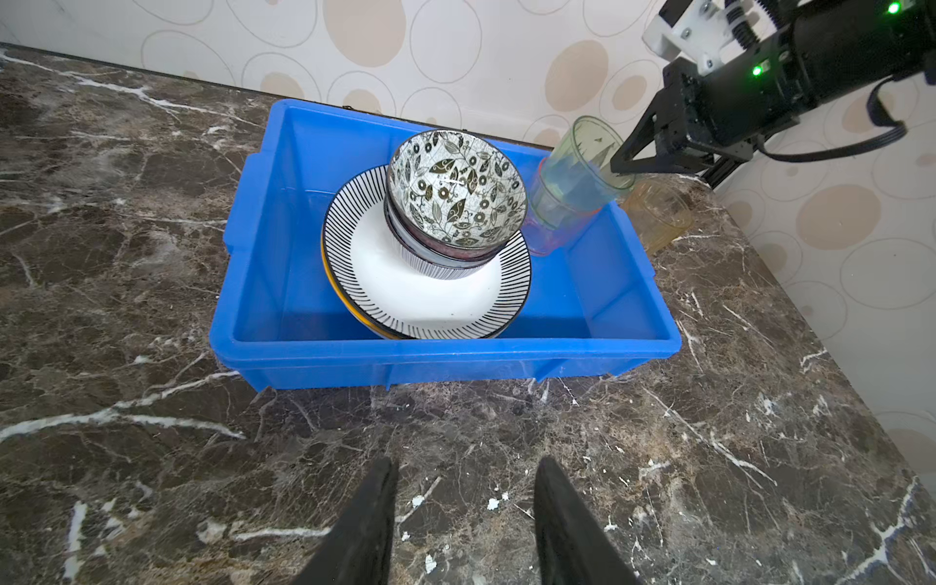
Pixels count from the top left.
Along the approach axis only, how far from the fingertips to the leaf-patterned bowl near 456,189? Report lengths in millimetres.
267 millimetres
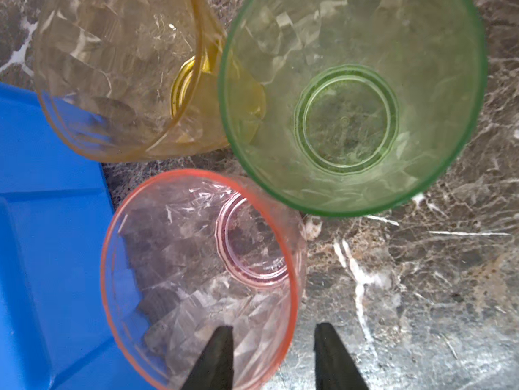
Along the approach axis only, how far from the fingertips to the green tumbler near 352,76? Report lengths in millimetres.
122 millimetres
